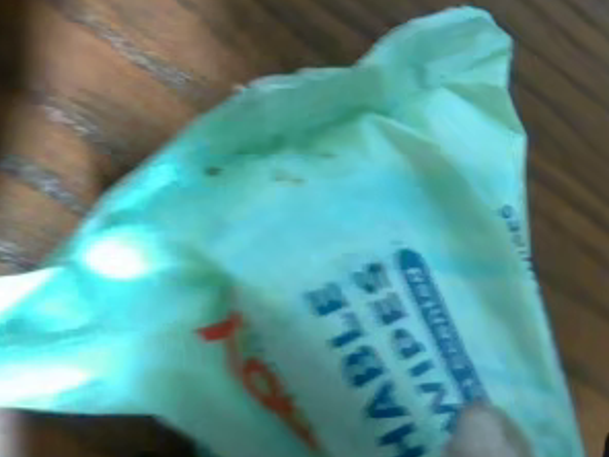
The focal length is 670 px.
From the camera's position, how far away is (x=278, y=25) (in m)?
0.10

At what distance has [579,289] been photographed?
11.8 cm

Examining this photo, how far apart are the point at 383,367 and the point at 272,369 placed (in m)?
0.01

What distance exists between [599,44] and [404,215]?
0.07 meters

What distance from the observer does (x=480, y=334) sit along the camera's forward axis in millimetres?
71

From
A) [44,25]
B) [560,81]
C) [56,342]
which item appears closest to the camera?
[56,342]

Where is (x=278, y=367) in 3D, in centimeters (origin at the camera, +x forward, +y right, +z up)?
(6.8, -0.2, -1.4)

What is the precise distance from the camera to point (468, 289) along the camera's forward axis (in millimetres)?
71

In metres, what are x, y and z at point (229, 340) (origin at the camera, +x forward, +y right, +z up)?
(0.068, -0.007, -0.011)

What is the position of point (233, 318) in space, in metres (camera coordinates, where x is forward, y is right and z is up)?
(0.067, -0.007, -0.009)

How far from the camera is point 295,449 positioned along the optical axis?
0.07 meters

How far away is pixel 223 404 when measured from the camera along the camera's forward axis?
2.69 inches

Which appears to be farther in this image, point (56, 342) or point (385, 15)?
point (385, 15)

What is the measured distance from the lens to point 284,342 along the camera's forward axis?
68mm

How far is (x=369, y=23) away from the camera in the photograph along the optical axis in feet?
0.35

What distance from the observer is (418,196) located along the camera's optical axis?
7.2cm

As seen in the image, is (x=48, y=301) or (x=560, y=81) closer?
(x=48, y=301)

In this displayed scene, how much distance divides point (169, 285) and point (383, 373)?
2.3 centimetres

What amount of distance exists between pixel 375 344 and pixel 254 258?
0.050 feet

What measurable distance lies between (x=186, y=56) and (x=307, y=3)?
2.1cm

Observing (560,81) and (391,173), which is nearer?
(391,173)

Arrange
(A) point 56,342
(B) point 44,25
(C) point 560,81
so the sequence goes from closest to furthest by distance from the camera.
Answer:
1. (A) point 56,342
2. (B) point 44,25
3. (C) point 560,81

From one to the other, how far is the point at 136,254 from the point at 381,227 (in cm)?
2.5
